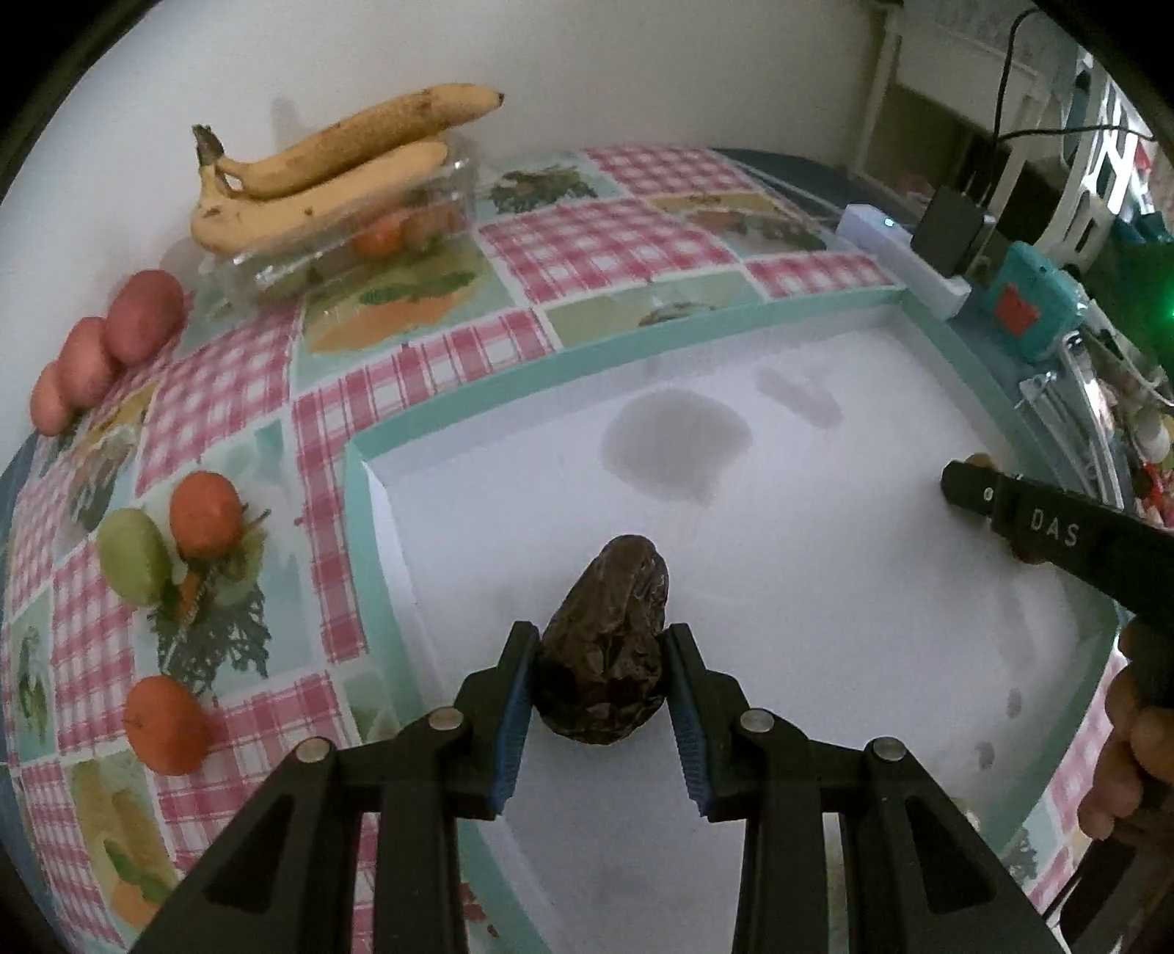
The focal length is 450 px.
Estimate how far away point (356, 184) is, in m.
0.177
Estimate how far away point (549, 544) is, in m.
0.149
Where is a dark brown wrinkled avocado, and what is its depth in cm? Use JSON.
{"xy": [596, 687], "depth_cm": 9.1}
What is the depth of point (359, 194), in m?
0.178
